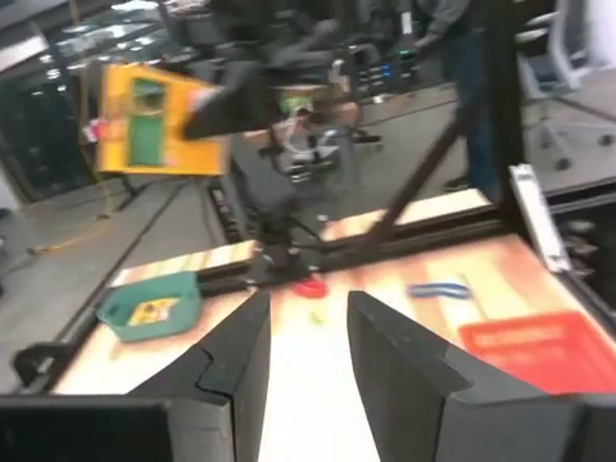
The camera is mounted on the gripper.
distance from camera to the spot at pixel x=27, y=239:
413.8 centimeters
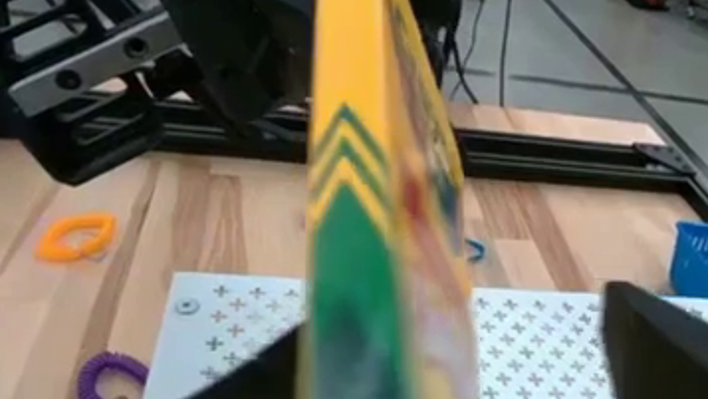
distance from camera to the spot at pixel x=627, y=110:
316.5 centimeters
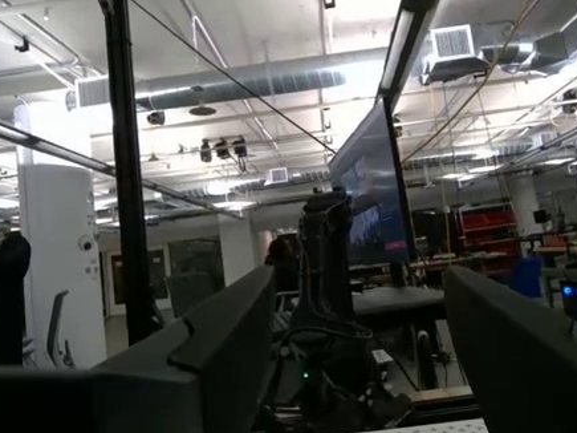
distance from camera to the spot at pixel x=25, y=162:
388.9 centimeters
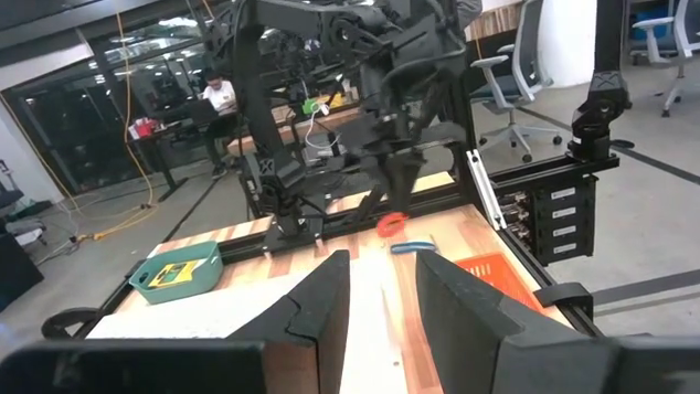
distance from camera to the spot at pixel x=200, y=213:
345.9 centimeters
